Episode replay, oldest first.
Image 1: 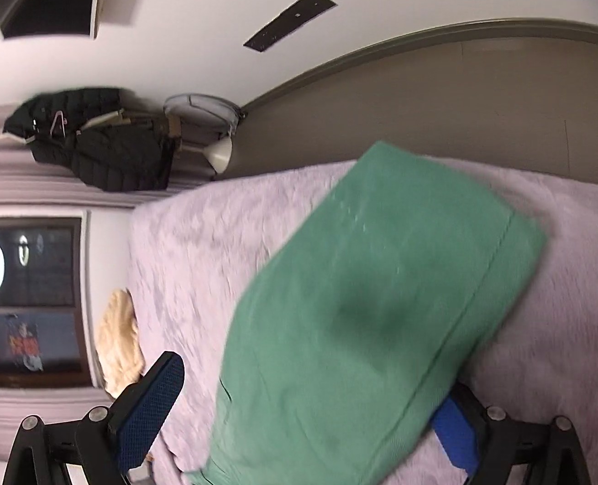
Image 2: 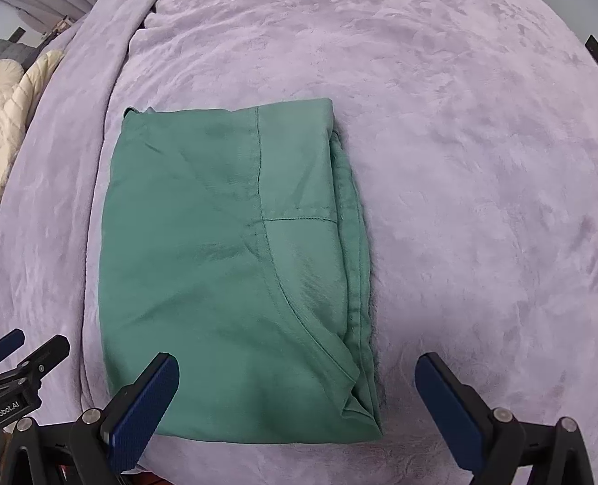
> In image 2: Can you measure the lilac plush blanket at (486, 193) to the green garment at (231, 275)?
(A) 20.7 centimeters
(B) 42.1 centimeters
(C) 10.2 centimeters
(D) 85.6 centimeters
(A) 20.7 centimeters
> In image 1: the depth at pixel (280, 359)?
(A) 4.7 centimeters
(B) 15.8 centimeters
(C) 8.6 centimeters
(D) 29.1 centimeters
(B) 15.8 centimeters
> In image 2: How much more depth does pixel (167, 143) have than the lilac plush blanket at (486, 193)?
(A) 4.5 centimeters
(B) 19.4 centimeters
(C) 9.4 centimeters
(A) 4.5 centimeters
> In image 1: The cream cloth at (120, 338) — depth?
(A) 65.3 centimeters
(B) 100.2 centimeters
(B) 100.2 centimeters
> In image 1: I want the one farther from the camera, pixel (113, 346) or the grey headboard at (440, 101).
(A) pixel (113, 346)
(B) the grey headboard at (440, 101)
(A) pixel (113, 346)
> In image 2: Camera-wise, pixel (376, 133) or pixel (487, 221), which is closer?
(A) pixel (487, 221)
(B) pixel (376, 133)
(A) pixel (487, 221)
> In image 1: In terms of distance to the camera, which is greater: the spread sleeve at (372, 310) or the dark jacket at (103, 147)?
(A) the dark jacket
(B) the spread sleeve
(A) the dark jacket
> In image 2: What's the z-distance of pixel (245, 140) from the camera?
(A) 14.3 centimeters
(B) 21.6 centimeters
(B) 21.6 centimeters
